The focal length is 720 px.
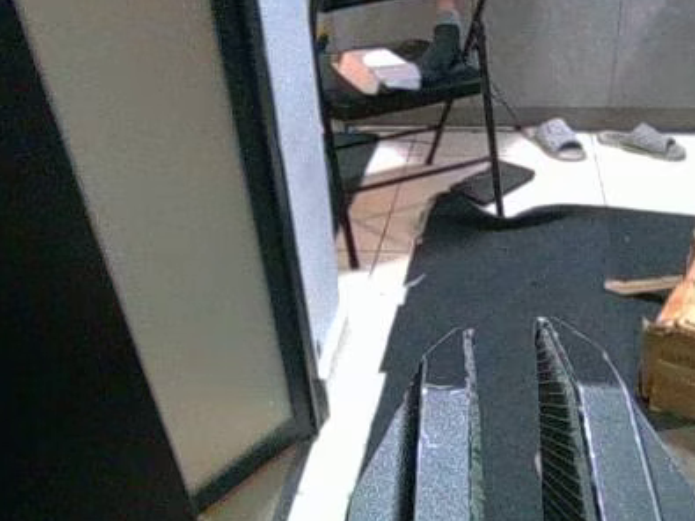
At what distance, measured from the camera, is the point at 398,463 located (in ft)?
0.272

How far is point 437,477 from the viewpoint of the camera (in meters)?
0.077

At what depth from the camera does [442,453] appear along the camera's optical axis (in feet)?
0.263

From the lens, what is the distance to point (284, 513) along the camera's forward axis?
1.096 m

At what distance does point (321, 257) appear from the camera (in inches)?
48.20

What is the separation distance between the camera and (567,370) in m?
0.087

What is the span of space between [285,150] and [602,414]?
38.24 inches

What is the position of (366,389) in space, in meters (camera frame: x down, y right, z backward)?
(0.231, 0.036, -1.293)

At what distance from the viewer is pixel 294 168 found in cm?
106.5

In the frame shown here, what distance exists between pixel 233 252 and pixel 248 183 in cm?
9.6

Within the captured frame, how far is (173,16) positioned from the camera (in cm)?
84.6

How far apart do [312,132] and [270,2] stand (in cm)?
24.0

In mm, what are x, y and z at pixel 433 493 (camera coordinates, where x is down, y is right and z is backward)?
(25, 9, -75)

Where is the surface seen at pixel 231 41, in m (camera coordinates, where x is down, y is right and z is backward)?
(-0.271, -0.143, -0.908)

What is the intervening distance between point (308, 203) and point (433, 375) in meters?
1.050

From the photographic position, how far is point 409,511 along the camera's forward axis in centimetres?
7.6
